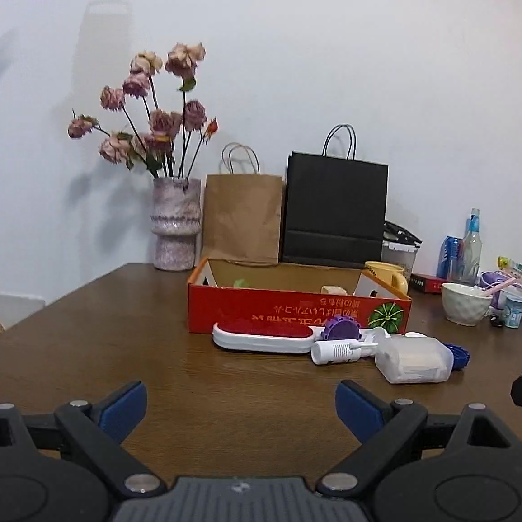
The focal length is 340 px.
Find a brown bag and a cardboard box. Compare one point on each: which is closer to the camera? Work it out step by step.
Brown bag: pixel (242, 204), depth: about 85.8 cm
Cardboard box: pixel (255, 303), depth: about 46.0 cm
Comparison: 46.0 < 85.8
Closer to the camera: cardboard box
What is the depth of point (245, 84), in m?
0.82
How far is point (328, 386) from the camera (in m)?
0.36
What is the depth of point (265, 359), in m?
0.41
